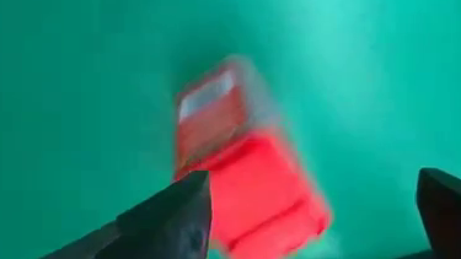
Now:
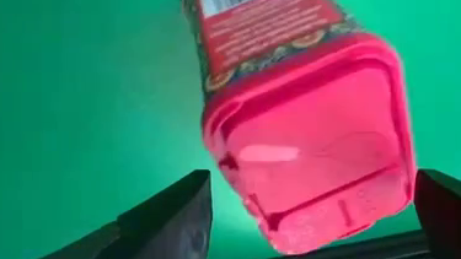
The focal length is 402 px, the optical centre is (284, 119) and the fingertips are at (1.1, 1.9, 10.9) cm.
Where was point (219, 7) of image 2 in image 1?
[189, 111]
